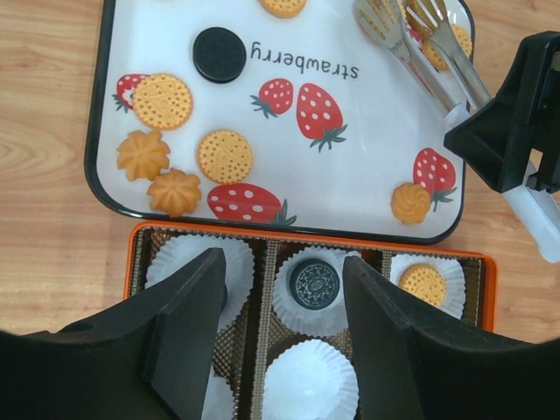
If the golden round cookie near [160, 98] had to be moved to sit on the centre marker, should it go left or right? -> Right.
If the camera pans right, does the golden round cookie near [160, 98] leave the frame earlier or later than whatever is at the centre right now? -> Earlier.
